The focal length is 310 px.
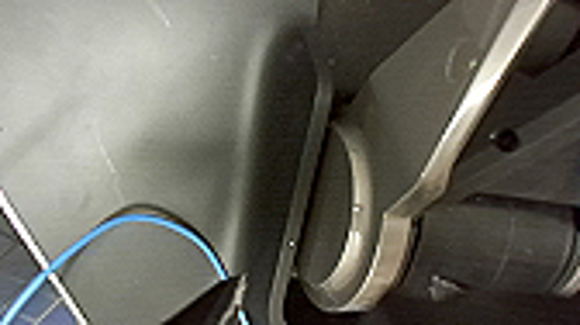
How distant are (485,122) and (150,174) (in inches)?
7.23

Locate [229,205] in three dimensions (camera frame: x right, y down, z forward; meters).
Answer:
(-0.039, 0.025, 0.215)

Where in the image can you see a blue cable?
[132,219]

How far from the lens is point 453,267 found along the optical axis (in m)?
0.159

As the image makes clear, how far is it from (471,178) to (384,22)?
19.3cm

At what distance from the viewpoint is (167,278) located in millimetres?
209

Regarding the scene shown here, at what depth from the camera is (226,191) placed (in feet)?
0.701

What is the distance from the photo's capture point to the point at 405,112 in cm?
14.3

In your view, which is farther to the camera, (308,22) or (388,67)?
(308,22)

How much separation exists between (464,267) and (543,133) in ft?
0.276

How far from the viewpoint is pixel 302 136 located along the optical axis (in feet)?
0.620

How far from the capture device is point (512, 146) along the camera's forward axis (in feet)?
0.378

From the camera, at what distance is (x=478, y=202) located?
0.167 m

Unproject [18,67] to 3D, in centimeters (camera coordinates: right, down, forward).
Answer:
(-14.7, -5.6, 16.9)

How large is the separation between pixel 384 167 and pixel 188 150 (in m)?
0.125

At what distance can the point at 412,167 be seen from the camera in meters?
0.134

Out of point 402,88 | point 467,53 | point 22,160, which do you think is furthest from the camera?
point 22,160

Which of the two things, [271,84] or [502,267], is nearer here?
[502,267]
